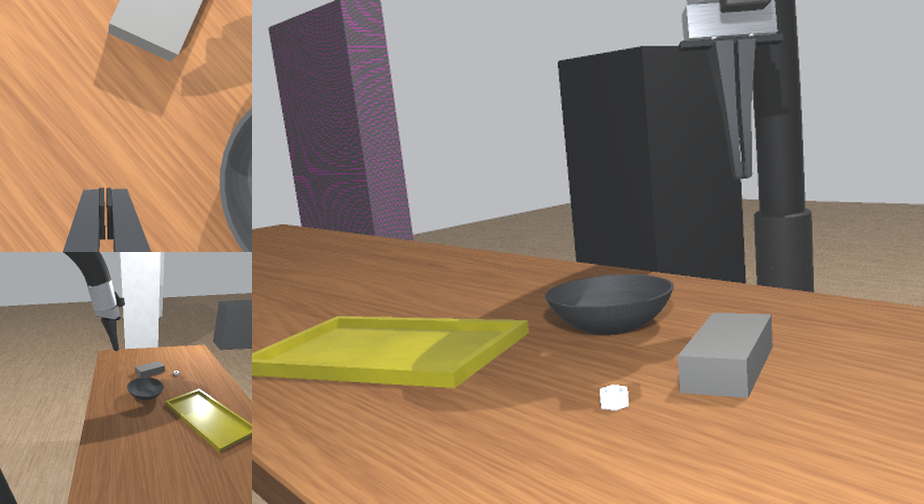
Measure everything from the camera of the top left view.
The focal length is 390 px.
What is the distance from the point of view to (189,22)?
0.248 meters

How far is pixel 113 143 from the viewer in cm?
27.2

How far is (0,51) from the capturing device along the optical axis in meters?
0.267

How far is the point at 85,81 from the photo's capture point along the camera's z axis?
27.1cm

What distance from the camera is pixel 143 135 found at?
0.274m

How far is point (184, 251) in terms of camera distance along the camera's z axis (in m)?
0.276
